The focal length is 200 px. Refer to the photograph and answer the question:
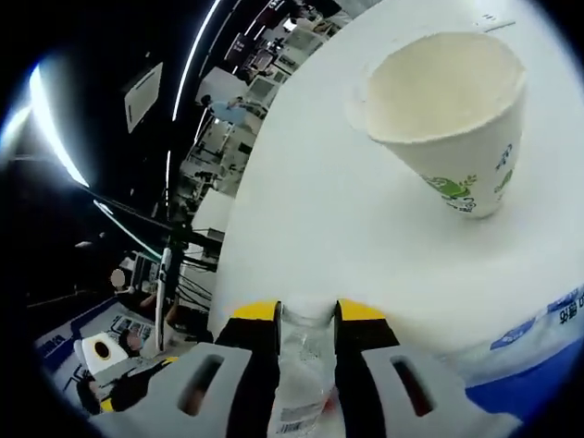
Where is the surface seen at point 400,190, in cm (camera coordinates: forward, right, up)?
(12.9, 8.1, 2.1)

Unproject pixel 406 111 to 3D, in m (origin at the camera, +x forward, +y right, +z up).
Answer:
(0.070, 0.053, 0.051)

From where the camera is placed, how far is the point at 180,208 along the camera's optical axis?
489.4 centimetres

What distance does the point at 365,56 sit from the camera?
0.237 metres

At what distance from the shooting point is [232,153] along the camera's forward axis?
4555 mm

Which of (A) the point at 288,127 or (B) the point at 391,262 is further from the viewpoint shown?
(A) the point at 288,127

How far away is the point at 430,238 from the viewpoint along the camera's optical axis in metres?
0.098

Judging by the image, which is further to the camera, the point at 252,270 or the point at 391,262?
the point at 252,270

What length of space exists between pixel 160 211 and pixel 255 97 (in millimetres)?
4141

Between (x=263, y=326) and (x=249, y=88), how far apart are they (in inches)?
117.53

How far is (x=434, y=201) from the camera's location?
4.04 inches

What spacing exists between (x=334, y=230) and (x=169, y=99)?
17.160ft

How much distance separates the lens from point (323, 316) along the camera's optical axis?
0.340 feet

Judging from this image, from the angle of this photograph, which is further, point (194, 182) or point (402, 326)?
point (194, 182)

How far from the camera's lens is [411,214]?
0.380 feet

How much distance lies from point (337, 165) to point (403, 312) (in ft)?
0.534

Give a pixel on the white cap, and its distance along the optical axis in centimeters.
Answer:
(308, 307), 10.5 centimeters

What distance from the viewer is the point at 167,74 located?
2549mm

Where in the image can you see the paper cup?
(451, 127)
